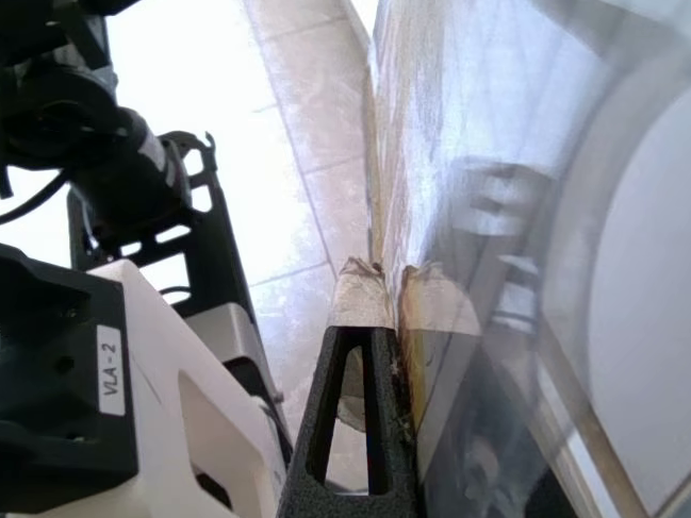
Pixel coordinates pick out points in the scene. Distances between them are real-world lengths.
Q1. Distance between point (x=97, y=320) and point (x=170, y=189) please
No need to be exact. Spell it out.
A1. Thirty-two centimetres

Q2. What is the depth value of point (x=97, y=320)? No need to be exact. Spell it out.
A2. Twenty-seven centimetres

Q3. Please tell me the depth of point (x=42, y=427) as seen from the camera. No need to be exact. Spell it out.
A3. Twenty-four centimetres

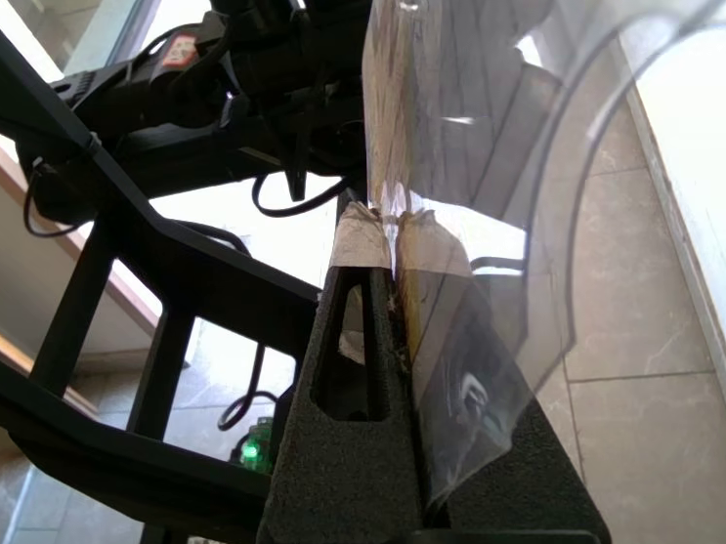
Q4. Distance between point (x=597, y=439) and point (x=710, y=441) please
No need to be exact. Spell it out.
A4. Twenty-one centimetres

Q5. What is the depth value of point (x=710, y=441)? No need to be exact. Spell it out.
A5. One hundred twenty-nine centimetres

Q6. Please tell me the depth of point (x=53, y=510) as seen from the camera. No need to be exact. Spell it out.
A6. One hundred thirty-five centimetres

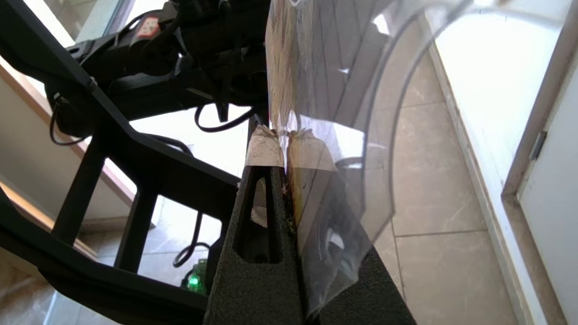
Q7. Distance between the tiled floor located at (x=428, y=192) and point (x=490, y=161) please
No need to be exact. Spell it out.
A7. Thirty-three centimetres

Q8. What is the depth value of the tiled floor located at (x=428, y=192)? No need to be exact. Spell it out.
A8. One hundred fifty-five centimetres

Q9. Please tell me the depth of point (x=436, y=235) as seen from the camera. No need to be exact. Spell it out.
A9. One hundred forty-four centimetres

